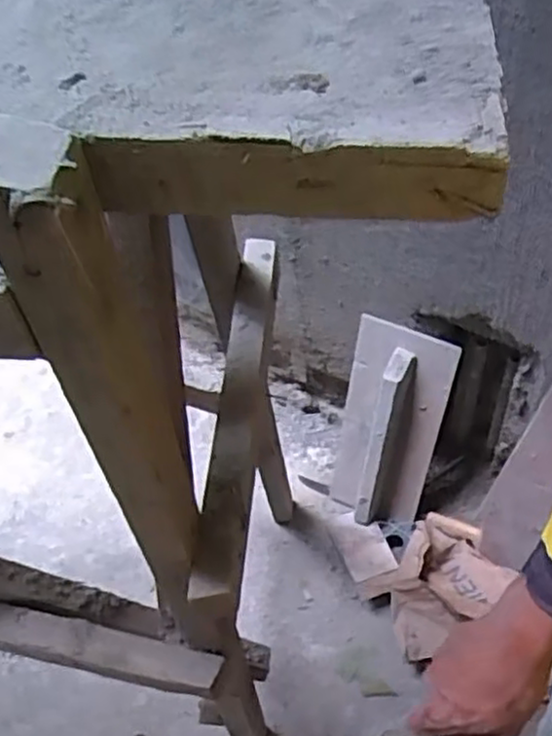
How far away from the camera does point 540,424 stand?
1.098 meters

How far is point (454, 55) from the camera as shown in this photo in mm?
433

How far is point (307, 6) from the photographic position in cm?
46.3

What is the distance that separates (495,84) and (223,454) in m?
0.419

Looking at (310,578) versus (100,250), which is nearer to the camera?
(100,250)

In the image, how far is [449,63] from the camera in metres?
0.427

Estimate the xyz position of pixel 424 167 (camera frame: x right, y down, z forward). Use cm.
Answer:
(8.2, -10.7, 38.6)

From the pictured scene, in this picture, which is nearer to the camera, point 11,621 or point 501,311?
point 11,621

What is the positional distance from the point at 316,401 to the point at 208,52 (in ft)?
3.623

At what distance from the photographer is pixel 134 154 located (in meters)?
0.393

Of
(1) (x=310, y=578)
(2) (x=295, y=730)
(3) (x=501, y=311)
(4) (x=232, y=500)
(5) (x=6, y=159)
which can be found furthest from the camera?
(1) (x=310, y=578)

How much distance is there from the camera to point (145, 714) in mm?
1201

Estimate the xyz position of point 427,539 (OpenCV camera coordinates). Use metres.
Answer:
(0.274, 0.309, 1.230)

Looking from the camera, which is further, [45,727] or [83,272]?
[45,727]

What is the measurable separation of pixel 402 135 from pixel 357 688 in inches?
41.66

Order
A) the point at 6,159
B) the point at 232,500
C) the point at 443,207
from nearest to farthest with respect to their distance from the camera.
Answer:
the point at 6,159 < the point at 443,207 < the point at 232,500

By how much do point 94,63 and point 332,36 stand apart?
137mm

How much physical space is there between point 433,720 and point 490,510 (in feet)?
2.646

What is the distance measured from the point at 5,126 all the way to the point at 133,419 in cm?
19.0

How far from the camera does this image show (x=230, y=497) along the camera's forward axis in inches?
26.33

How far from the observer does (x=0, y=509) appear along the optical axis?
1.528 m

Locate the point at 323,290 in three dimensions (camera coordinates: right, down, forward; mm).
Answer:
(89, -131, 1244)

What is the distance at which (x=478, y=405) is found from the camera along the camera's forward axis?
1.341 m
